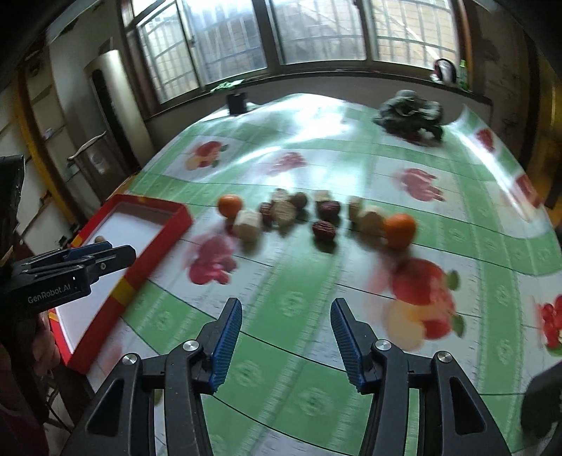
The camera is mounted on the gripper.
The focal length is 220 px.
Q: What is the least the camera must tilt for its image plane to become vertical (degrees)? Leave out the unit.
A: 42
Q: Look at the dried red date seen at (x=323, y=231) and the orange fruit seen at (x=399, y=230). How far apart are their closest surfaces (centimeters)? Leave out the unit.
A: 5
